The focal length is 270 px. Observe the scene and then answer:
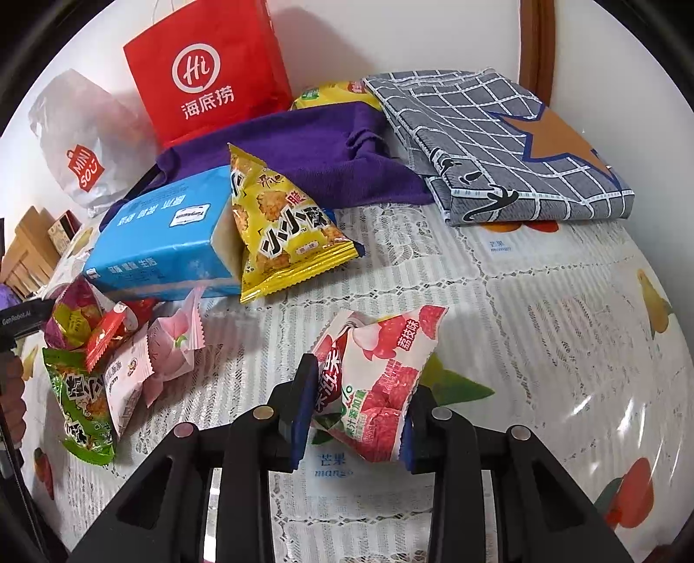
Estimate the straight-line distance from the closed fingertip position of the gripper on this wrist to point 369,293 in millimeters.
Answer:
46

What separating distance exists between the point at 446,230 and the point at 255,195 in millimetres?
131

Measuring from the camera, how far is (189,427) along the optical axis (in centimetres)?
6.1

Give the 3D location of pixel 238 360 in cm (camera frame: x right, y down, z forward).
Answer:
(-6.4, 3.7, 13.9)

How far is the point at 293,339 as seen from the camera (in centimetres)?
14.3

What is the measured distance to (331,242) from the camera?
13.5cm

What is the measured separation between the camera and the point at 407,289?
154mm

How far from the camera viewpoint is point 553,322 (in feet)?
0.42

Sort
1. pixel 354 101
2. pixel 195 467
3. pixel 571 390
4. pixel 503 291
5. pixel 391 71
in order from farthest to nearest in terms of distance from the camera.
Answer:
pixel 391 71 > pixel 354 101 > pixel 503 291 > pixel 571 390 > pixel 195 467

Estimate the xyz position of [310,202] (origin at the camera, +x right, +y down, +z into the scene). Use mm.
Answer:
(-23, -51, 139)

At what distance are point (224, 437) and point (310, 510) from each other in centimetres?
6.1

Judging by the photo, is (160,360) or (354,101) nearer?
(160,360)

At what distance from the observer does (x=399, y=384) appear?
0.09 metres

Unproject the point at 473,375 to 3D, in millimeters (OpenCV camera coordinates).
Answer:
(60, 40, 119)

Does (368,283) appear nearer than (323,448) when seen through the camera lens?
No

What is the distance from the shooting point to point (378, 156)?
182 mm

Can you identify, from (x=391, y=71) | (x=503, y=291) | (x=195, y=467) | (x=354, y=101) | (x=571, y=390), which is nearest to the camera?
(x=195, y=467)

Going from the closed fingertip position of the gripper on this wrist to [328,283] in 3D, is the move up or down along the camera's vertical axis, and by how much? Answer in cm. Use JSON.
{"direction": "up", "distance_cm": 4.4}

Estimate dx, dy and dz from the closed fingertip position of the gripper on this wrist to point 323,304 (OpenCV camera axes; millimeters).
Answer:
(-18, -31, 26)

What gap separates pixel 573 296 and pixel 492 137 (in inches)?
7.77

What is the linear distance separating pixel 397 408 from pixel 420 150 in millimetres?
224

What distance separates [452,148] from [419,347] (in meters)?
0.17

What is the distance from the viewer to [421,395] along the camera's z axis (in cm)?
8.6

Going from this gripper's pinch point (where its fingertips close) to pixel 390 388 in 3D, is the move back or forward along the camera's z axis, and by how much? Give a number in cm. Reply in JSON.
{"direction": "back", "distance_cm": 4.4}

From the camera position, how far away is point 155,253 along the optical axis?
0.12m

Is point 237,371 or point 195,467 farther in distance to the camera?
point 237,371

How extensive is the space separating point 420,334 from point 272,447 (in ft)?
0.20
